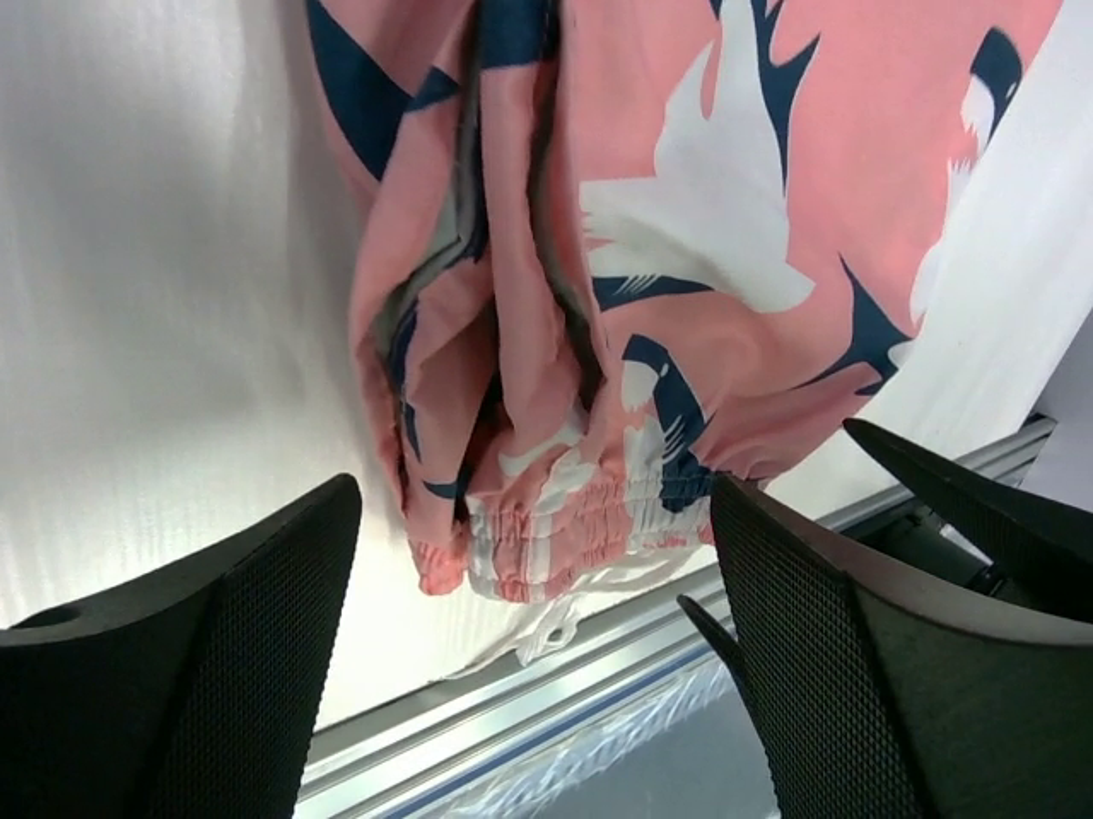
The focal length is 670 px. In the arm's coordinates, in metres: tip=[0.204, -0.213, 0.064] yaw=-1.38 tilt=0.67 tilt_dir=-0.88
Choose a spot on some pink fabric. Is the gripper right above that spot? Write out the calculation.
Pink fabric: at (704, 191)
Going straight down, the gripper lands at: (492, 459)
Gap right in the picture: about 0.064 m
Gap up in the picture: about 0.053 m
Picture right, in the arm's axes = (cos(yaw), sin(yaw)) = (cos(-1.38), sin(-1.38)) = (0.190, -0.982)
Picture up, in the arm's axes = (-sin(yaw), cos(yaw)) = (0.982, 0.190)
Move = gap right * picture right + gap up * picture up = 0.064 * (0.190, -0.982) + 0.053 * (0.982, 0.190) = (0.064, -0.053) m
Goal = tip + move = (0.204, -0.213) + (0.064, -0.053) = (0.268, -0.266) m
Length of the move = sqrt(0.064^2 + (-0.053)^2) = 0.083 m
Lined up (within 0.02 m)? 0.083 >= 0.02, so no
